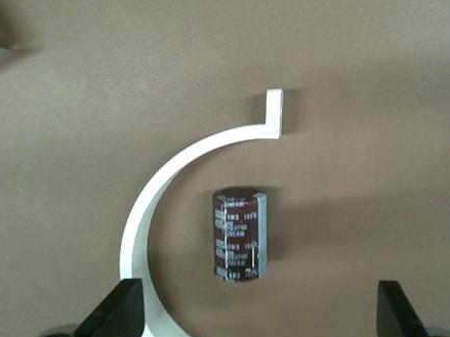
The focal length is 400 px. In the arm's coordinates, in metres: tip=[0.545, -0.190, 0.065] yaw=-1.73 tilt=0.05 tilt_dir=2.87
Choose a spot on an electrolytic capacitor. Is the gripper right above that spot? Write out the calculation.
Electrolytic capacitor: pixel (239, 236)
Where the gripper would land: (266, 253)
Gap right in the image ≈ -0.014 m
Gap up in the image ≈ 0.012 m
Image right, in the arm's axes = (cos(yaw), sin(yaw)) = (cos(-1.73), sin(-1.73)) = (-0.159, -0.987)
Image up, in the arm's axes = (-sin(yaw), cos(yaw)) = (0.987, -0.159)
Move = gap right × image right + gap up × image up = -0.014 × (-0.159, -0.987) + 0.012 × (0.987, -0.159) = (0.014, 0.012) m
Target = tip + move = (0.545, -0.190) + (0.014, 0.012) = (0.559, -0.178) m
Distance to move = √(0.014² + 0.012²) = 0.018 m
Lined up (within 0.02 m)? 0.018 < 0.02, so yes
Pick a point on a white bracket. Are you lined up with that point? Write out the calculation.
White bracket: pixel (147, 206)
Where the gripper would land: (266, 253)
Gap right in the image ≈ -0.063 m
Gap up in the image ≈ 0.027 m
Image right, in the arm's axes = (cos(yaw), sin(yaw)) = (cos(-1.73), sin(-1.73)) = (-0.159, -0.987)
Image up, in the arm's axes = (-sin(yaw), cos(yaw)) = (0.987, -0.159)
Move = gap right × image right + gap up × image up = -0.063 × (-0.159, -0.987) + 0.027 × (0.987, -0.159) = (0.037, 0.058) m
Target = tip + move = (0.545, -0.190) + (0.037, 0.058) = (0.582, -0.132) m
Distance to move = √(0.037² + 0.058²) = 0.069 m
Lined up (within 0.02 m)? 0.069 ≥ 0.02, so no
